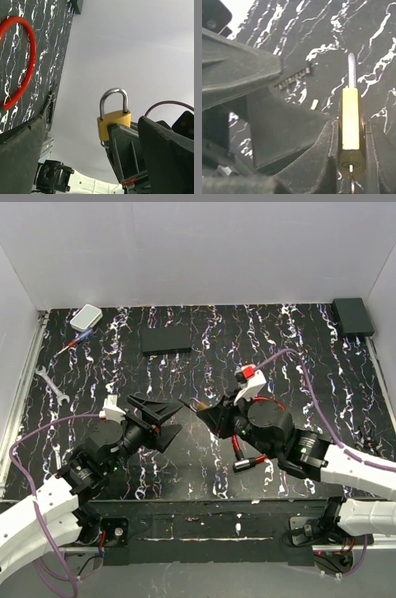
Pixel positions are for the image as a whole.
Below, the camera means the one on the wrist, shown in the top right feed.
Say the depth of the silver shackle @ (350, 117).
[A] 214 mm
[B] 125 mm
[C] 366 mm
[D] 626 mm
B

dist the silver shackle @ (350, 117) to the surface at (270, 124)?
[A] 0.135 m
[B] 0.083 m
A

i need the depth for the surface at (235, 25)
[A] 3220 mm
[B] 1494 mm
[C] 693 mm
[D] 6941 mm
C

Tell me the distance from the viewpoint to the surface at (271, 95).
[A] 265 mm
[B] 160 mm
A

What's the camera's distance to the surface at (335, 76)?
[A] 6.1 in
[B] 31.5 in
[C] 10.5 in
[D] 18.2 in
D

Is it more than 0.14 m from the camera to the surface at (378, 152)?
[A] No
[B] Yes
A

